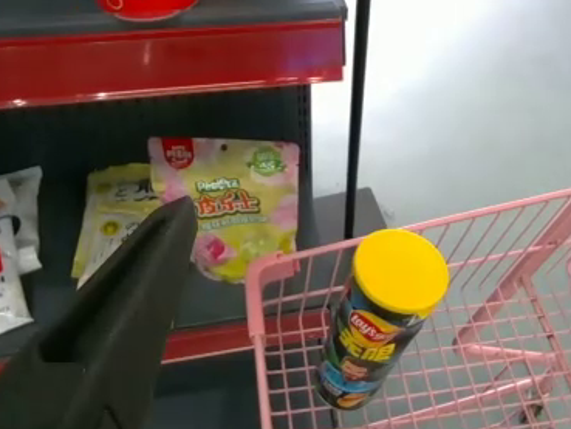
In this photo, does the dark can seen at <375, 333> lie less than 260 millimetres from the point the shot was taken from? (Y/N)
N
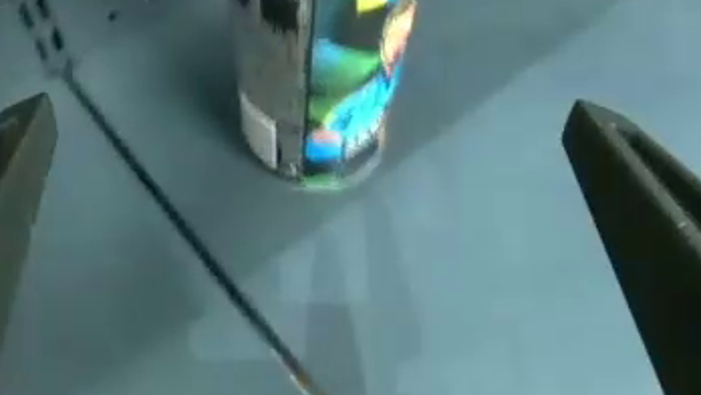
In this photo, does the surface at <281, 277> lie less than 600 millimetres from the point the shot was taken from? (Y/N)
Y
